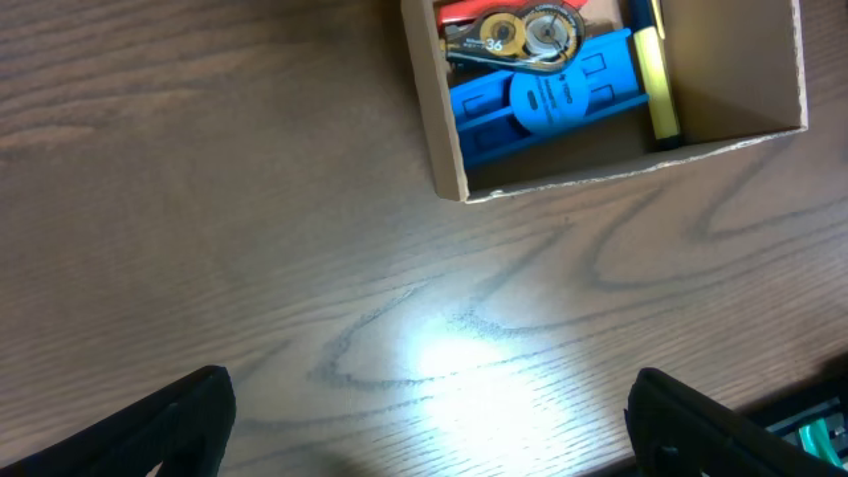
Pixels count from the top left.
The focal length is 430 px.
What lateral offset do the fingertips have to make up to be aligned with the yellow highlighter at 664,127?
right: 168 millimeters

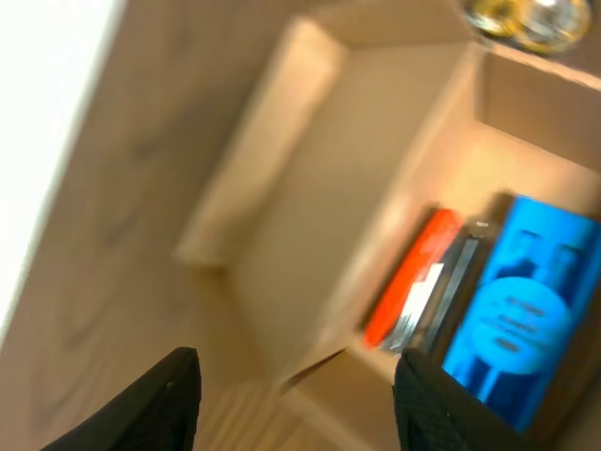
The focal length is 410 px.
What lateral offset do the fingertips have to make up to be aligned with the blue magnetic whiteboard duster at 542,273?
right: 144 millimeters

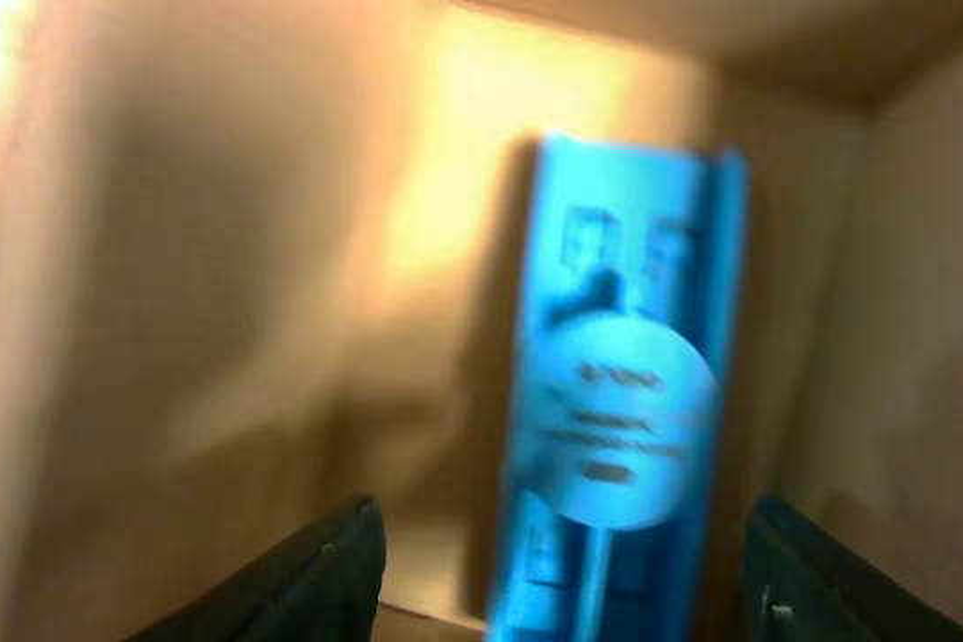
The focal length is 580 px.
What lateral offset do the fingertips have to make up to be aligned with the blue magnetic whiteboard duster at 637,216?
right: 22 millimeters

